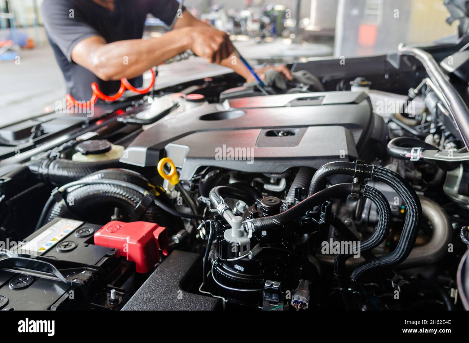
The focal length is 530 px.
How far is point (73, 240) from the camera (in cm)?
95.8
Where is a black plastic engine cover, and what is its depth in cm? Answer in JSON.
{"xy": [263, 134], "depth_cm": 103.5}
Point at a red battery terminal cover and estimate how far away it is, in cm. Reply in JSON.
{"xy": [135, 242], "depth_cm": 91.6}
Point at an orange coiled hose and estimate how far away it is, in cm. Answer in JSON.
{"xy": [106, 97], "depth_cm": 163.7}
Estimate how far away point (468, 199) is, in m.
1.11
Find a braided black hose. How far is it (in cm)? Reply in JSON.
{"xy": [400, 192], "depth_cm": 82.3}
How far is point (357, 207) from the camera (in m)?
1.03
